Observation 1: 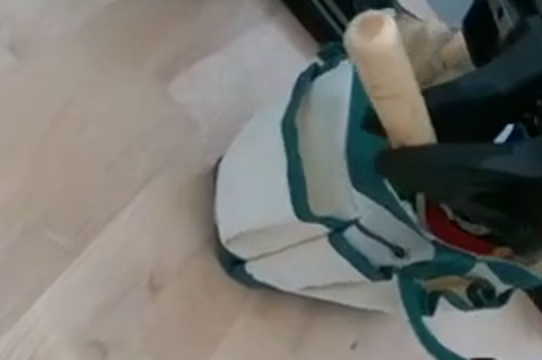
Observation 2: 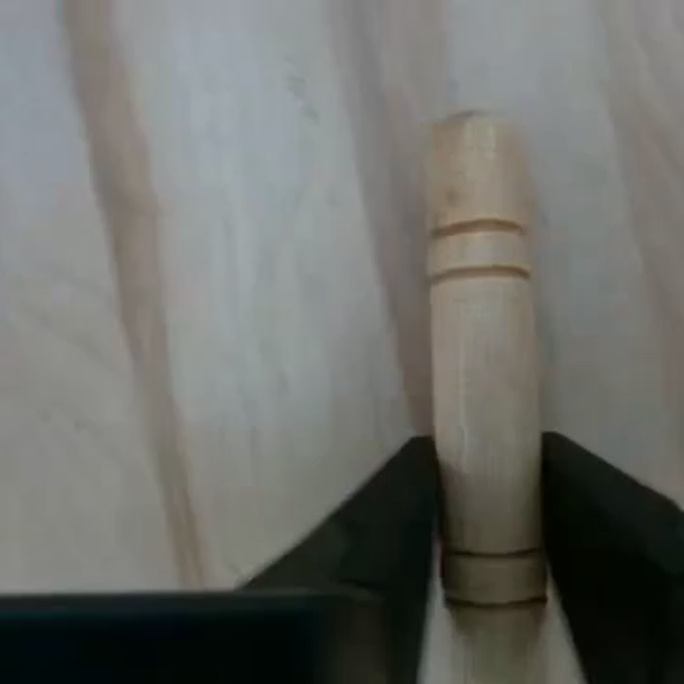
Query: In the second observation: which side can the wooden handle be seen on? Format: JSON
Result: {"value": "right"}
